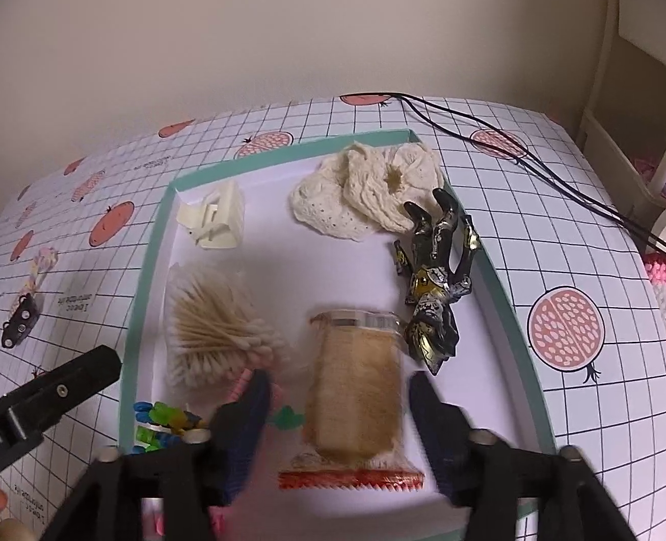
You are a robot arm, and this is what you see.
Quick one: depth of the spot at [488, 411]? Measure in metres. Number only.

0.146

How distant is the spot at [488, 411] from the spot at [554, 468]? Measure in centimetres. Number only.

9.9

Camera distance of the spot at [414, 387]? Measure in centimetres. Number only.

9.9

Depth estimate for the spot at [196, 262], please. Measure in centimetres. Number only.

23.4

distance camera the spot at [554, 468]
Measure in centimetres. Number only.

5.5

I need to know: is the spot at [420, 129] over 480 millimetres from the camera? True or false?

False.

